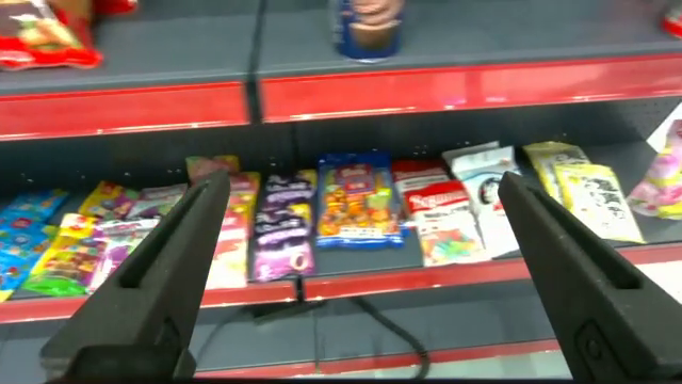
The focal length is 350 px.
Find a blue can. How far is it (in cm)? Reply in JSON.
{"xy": [368, 25], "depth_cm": 30.1}
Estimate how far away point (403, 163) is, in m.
0.805
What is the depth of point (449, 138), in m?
0.797
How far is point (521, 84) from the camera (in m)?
0.334
